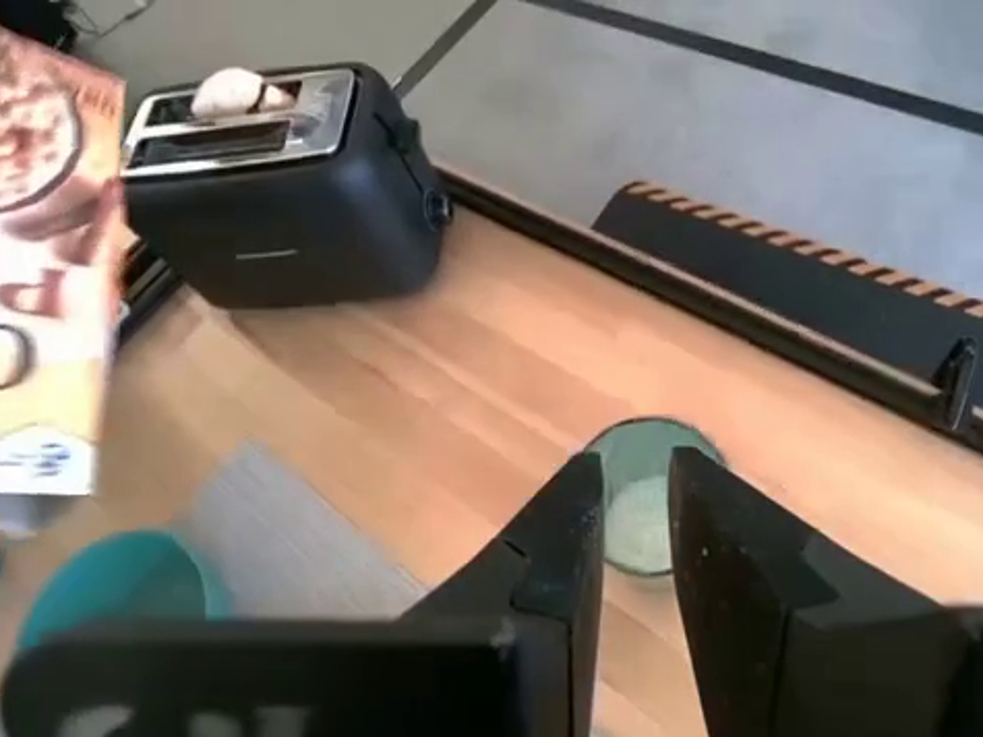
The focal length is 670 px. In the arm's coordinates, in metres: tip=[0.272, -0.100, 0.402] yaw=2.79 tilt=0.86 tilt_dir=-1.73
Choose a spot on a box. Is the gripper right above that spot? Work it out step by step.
Box: at (17, 234)
Spot straight below the gripper: (706, 669)
Offset right in the image ≈ -0.341 m
Offset up in the image ≈ 0.197 m
Image right, in the arm's axes = (cos(yaw), sin(yaw)) = (cos(2.79), sin(2.79)) = (-0.939, 0.344)
Image up, in the arm's axes = (-sin(yaw), cos(yaw)) = (-0.344, -0.939)
Move = offset right · image right + offset up · image up = -0.341 · (-0.939, 0.344) + 0.197 · (-0.344, -0.939) = (0.252, -0.302) m
Target = tip + move = (0.272, -0.100) + (0.252, -0.302) = (0.524, -0.402) m
Distance to move = √(0.252² + (-0.302)²) = 0.393 m
Lined up (within 0.02 m)? 0.393 ≥ 0.02, so no
